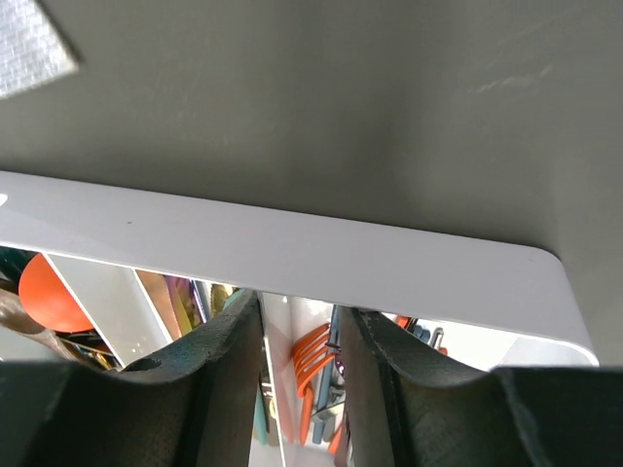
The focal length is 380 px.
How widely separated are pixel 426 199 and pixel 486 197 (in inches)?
0.72

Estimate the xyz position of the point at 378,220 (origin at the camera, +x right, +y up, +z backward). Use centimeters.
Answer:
(2.4, 0.6, -13.7)

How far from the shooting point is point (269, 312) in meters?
0.137

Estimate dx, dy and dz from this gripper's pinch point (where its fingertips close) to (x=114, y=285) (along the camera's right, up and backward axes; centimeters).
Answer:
(-8.6, -0.2, -2.4)

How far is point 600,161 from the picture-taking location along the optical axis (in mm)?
106

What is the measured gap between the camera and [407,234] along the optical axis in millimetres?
133

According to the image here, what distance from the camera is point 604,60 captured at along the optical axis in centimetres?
9.0

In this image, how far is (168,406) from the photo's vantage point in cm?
4.6

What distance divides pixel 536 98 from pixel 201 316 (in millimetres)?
163

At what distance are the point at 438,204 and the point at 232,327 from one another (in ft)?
0.254

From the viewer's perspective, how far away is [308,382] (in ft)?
0.631

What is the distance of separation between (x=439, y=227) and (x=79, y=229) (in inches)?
4.86

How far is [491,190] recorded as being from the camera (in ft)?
0.393

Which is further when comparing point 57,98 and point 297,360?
point 297,360

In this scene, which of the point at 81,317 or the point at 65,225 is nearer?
the point at 65,225

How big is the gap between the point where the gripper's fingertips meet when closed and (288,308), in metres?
0.019

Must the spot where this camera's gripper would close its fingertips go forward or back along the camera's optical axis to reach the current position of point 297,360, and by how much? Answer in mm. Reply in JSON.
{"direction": "forward", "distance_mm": 34}

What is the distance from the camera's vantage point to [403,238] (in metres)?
0.132

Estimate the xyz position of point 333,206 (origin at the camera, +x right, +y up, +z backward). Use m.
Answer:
(0.008, 0.011, -0.137)

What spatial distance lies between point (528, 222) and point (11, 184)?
195 mm

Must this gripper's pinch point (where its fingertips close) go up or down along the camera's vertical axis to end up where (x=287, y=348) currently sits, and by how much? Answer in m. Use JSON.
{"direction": "down", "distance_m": 0.031}

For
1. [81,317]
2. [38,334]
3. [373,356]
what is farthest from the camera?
[38,334]

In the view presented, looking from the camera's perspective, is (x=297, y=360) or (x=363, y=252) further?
(x=297, y=360)

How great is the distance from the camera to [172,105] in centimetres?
12.1

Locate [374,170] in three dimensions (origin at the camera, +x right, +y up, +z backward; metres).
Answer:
(0.020, 0.021, -0.123)

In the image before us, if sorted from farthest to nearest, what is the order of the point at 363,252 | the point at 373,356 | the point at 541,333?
1. the point at 363,252
2. the point at 541,333
3. the point at 373,356

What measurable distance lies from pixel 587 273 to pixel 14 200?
210mm
